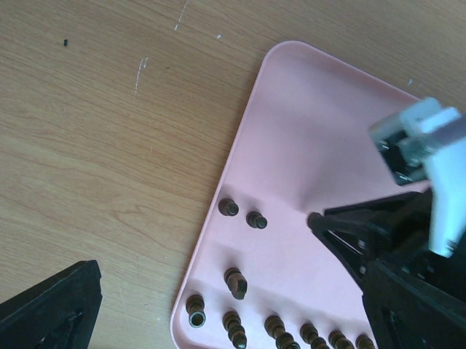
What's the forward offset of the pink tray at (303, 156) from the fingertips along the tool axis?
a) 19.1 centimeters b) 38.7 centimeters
a
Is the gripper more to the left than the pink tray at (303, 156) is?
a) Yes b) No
a
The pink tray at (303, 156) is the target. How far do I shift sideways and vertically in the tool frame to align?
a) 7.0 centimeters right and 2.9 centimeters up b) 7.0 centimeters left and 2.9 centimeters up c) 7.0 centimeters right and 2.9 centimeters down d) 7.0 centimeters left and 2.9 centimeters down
c
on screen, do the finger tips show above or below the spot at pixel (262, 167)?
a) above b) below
b
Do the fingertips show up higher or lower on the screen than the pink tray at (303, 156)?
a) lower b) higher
a
